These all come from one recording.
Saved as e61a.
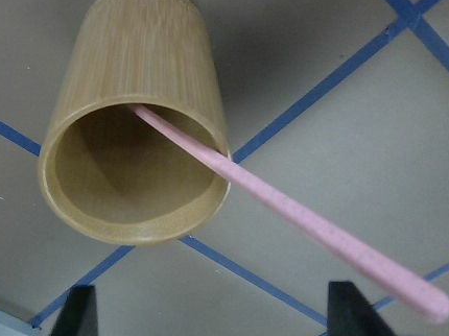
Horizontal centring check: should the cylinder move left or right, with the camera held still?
Right
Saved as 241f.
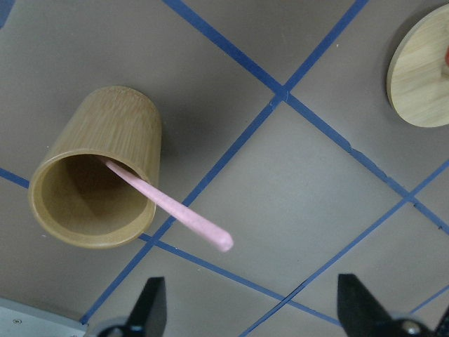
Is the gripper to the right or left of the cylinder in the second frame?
Right
